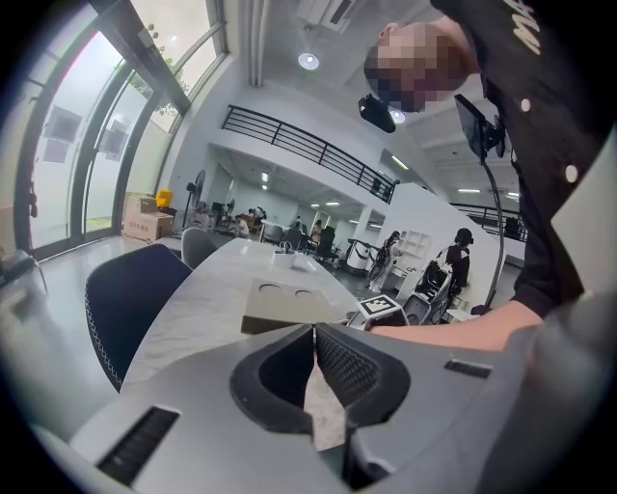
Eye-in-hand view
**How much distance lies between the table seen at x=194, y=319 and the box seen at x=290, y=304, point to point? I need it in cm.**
About 23.7 cm

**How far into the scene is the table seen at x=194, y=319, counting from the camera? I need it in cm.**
About 24.7 cm

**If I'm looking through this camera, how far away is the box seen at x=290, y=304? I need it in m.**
About 0.372 m

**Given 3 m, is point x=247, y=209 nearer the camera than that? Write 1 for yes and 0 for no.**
0

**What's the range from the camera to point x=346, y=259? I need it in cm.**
About 449.6 cm

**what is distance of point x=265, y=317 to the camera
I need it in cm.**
About 28.8 cm

